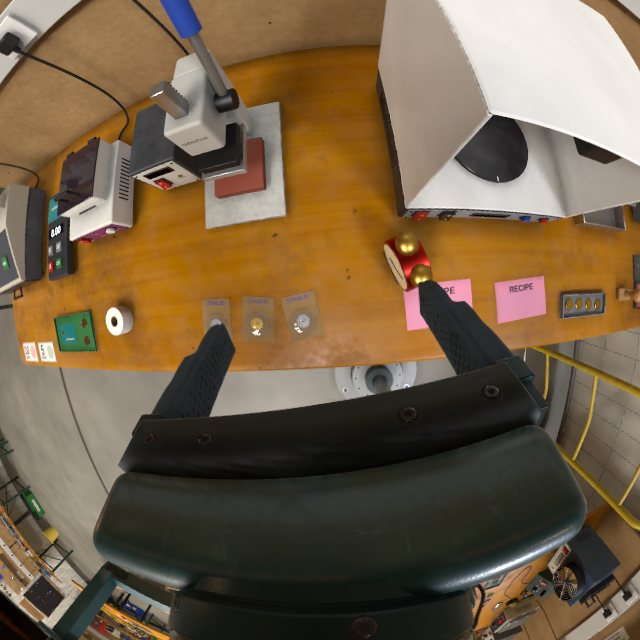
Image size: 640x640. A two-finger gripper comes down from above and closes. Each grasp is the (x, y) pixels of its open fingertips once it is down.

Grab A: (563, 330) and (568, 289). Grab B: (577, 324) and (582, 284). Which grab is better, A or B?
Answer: B

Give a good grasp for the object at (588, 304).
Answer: [[582, 320], [583, 288]]

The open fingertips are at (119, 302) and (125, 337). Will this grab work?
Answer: Yes

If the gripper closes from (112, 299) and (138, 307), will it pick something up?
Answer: No

